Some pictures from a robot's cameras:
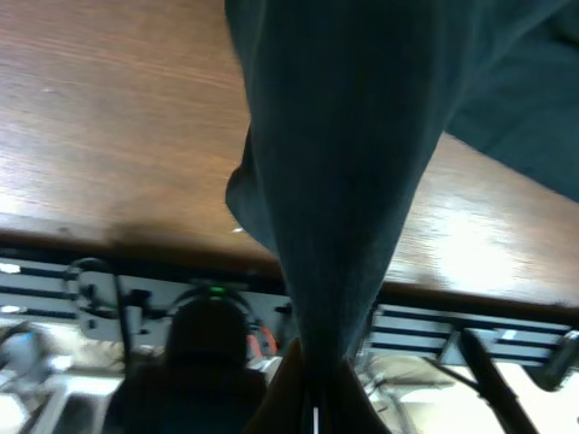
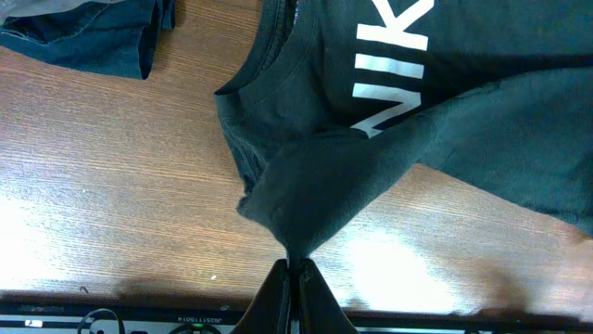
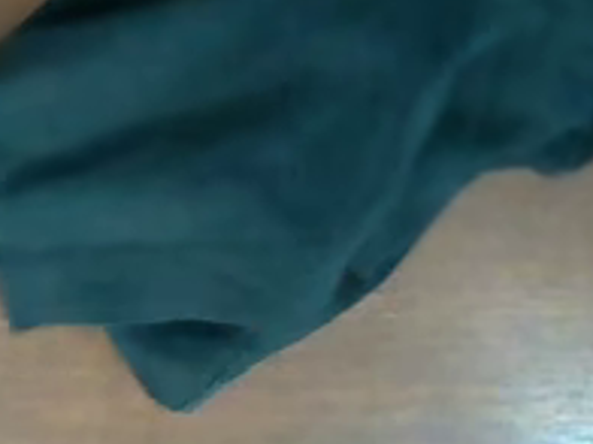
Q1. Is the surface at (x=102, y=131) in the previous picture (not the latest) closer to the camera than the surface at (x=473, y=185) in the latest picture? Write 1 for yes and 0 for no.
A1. 1

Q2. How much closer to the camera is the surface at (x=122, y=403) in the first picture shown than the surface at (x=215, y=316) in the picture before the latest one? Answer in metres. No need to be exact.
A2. 0.12

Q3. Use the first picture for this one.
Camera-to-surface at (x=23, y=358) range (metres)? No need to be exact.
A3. 0.35

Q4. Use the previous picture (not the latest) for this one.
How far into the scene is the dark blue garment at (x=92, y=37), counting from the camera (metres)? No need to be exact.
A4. 0.25

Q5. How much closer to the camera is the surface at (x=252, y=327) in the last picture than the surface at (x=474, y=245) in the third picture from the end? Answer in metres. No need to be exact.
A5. 0.05

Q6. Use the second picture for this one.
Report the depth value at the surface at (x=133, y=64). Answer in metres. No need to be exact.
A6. 0.25

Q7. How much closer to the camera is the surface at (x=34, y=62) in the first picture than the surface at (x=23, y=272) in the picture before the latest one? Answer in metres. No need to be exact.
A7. 0.04

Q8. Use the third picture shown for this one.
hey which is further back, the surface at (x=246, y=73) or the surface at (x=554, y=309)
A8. surface at (x=554, y=309)

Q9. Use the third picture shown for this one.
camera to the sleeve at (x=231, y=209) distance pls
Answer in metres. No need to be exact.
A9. 0.28

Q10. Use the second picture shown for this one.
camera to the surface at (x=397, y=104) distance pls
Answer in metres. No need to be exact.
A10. 0.33

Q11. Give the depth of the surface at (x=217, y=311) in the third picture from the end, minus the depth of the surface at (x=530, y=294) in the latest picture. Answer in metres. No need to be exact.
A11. -0.06

